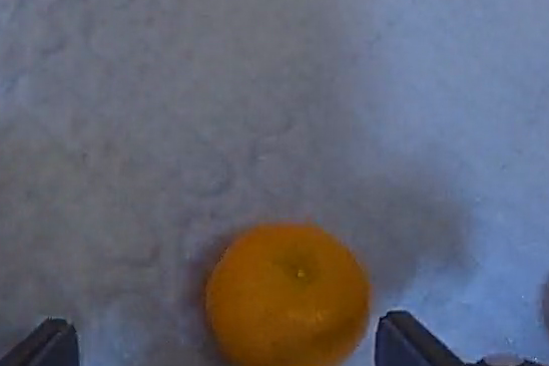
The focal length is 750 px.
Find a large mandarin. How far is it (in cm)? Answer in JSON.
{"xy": [289, 300], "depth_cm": 16.5}
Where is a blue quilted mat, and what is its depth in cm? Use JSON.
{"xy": [126, 52], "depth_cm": 22.3}
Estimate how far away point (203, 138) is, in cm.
21.4
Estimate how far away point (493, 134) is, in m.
0.257
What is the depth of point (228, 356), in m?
0.179
